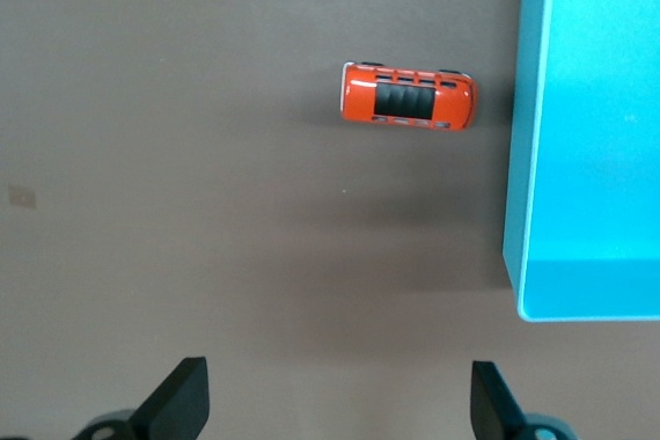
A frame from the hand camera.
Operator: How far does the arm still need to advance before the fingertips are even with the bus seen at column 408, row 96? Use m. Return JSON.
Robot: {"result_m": 0.237}
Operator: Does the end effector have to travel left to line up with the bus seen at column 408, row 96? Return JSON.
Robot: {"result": false}
